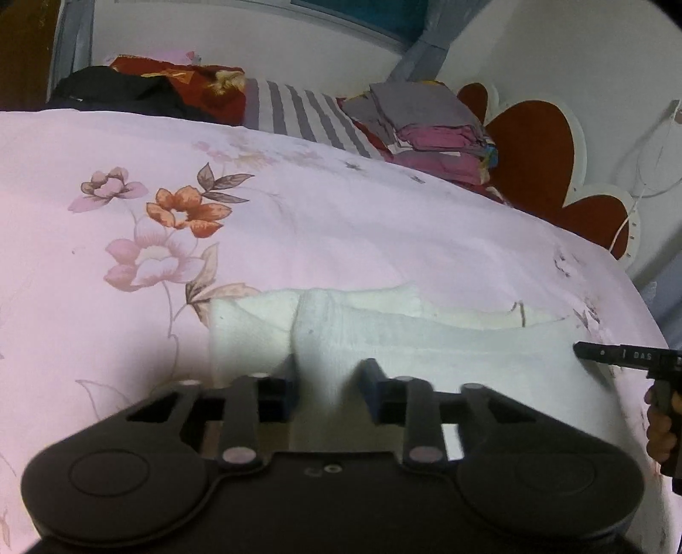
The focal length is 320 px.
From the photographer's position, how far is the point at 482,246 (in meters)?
0.314

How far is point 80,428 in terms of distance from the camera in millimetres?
83

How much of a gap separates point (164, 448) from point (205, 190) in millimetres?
179

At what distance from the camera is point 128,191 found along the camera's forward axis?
16.4 cm

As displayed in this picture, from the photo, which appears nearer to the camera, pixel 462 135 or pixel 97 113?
pixel 97 113

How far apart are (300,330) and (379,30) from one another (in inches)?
67.50

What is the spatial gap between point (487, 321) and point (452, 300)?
0.121 feet

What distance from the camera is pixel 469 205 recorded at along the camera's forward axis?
38.1 centimetres

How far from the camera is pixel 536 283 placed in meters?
0.323

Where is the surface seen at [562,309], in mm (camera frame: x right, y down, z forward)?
(283, 25, 318)

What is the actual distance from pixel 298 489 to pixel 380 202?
263mm

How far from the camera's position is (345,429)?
13.0 centimetres

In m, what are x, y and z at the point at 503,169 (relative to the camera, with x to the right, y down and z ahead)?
(0.786, -0.556, 1.248)

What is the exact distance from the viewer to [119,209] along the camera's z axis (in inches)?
6.03

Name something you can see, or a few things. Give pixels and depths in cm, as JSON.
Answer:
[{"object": "pink floral bedsheet", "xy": [299, 222], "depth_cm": 21.4}, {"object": "white ribbed garment", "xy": [384, 341], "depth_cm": 17.4}]

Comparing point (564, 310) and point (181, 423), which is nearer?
point (181, 423)

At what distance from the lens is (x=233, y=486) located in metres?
0.050

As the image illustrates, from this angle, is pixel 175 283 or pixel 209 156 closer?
pixel 175 283
